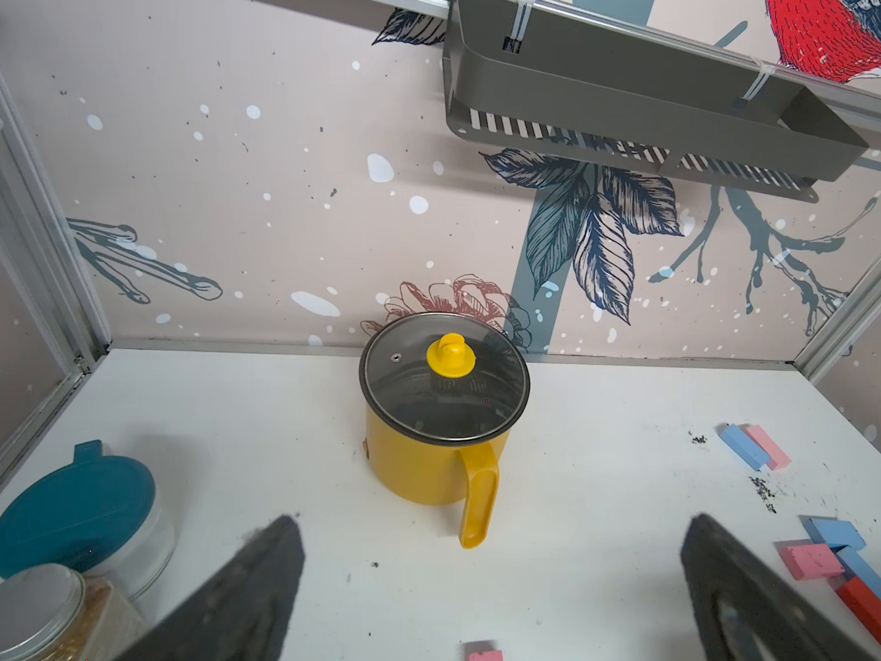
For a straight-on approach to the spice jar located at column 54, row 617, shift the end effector 9.3 inches left and 5.8 inches down.
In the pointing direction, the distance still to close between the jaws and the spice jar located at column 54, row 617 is 2.3 inches.
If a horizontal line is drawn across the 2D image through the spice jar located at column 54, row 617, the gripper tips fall above it.
